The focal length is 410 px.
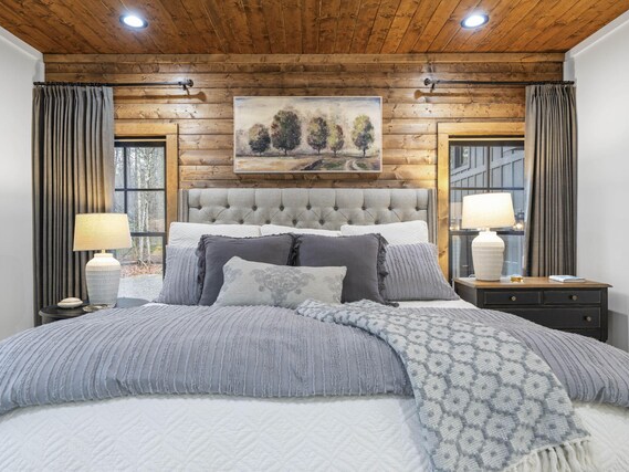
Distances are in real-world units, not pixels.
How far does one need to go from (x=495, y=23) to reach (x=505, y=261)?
6.32 ft

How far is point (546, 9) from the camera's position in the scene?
279cm

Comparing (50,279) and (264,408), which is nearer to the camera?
(264,408)

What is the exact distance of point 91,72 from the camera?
3.50m

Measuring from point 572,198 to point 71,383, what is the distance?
367 centimetres

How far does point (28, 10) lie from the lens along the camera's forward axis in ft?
9.06

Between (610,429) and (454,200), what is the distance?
104 inches

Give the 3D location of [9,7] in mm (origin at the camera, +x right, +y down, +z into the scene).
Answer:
(-2011, -1508, 2722)

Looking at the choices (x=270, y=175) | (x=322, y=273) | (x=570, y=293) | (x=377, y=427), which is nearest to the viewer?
(x=377, y=427)

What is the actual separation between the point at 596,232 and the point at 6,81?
15.3 ft

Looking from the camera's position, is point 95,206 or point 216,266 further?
point 95,206

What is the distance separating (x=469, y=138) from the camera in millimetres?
3564

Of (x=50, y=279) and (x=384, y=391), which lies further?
(x=50, y=279)

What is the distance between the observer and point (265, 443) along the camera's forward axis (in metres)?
1.10

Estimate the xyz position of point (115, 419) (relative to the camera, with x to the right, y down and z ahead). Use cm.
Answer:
(-55, 51, 114)

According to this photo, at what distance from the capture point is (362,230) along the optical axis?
2.99 m

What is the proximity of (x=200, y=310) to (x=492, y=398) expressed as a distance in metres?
1.25

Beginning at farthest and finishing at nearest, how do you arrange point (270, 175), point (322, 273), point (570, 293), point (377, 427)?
point (270, 175), point (570, 293), point (322, 273), point (377, 427)

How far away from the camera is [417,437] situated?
111 cm

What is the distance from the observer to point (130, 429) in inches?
44.1

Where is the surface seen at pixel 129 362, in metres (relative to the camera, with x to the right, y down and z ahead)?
(-0.54, 0.37, 1.22)

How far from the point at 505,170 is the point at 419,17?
1.53 m

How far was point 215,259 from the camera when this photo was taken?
7.76 feet
